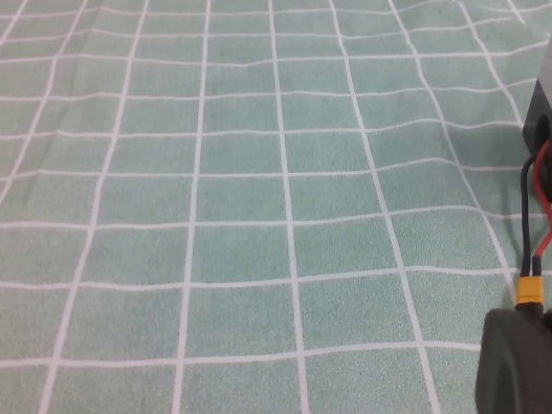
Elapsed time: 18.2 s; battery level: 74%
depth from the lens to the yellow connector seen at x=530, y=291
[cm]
Roughly 27.2 cm from the viewpoint.
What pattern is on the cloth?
A grid of white lines
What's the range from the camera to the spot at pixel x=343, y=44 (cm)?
Somewhere near 46.9 cm.
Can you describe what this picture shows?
A pale green cloth with white lines covers a surface, with dark parts, two wires and a small orange-yellow piece at the right edge.
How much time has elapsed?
The elapsed time is 18.2 s.
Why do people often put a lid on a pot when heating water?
A lid keeps the heat in, so the water boils sooner.
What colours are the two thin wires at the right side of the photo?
Red and black
